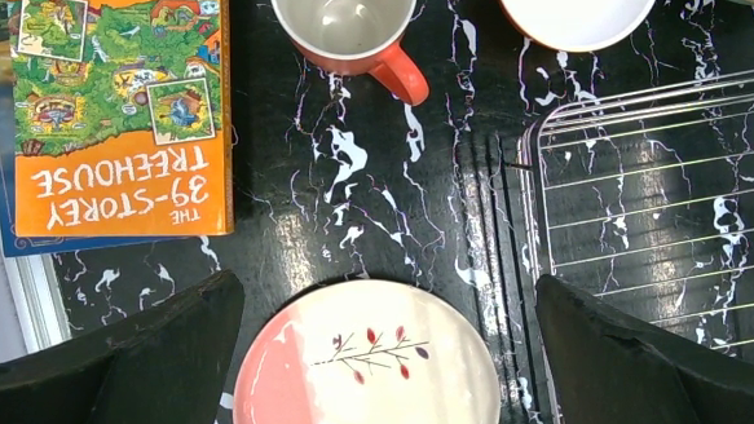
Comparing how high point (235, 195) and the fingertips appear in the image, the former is higher.
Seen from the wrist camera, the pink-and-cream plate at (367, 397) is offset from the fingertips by 2.2 centimetres left.
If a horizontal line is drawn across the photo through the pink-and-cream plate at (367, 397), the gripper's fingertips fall above it.
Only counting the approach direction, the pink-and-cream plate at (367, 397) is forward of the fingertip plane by 6.7 centimetres.
